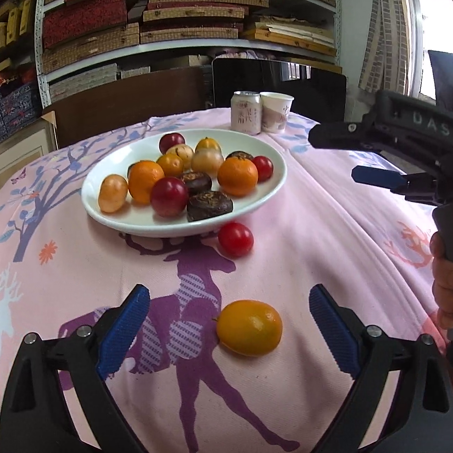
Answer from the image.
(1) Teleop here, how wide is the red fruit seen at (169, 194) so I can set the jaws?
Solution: approx. 0.036 m
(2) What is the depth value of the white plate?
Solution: approx. 0.310 m
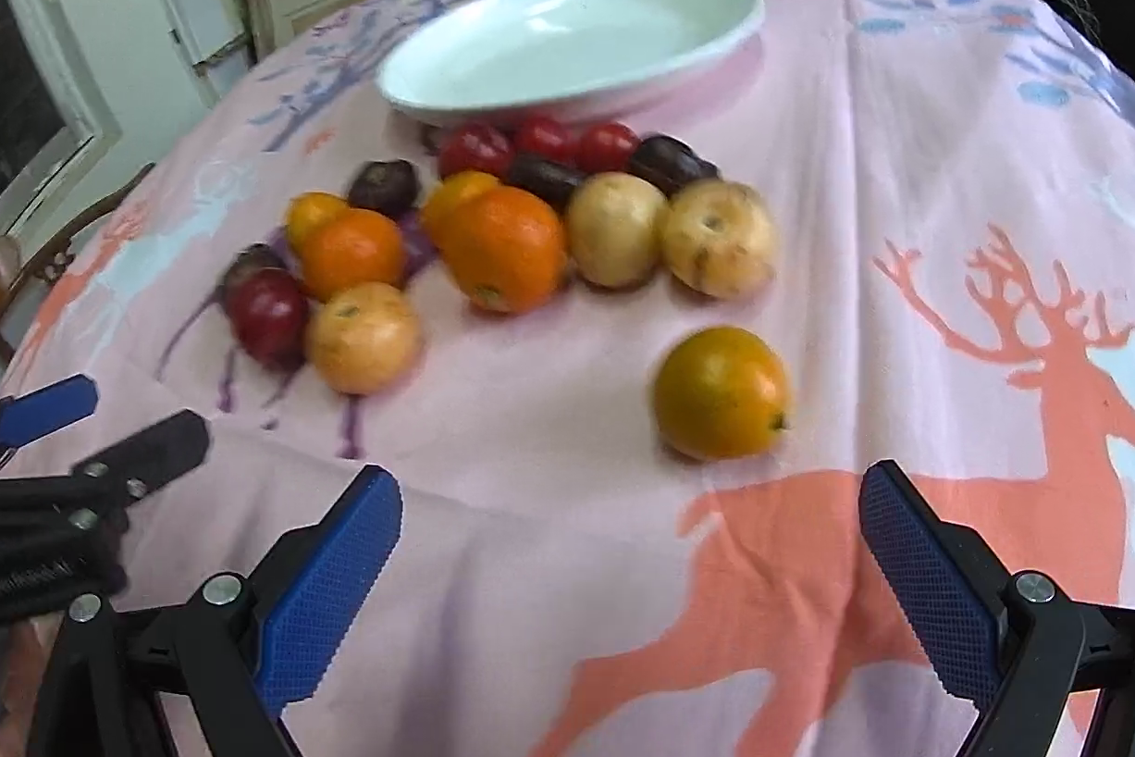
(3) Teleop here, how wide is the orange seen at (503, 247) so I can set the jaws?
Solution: approx. 0.044 m
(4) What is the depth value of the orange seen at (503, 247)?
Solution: approx. 0.188 m
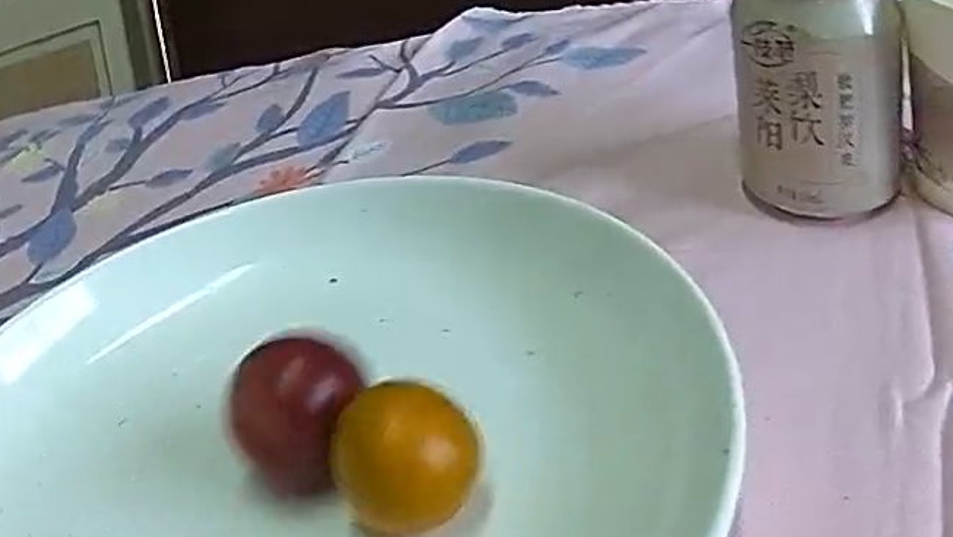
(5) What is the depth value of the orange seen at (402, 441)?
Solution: approx. 0.212 m
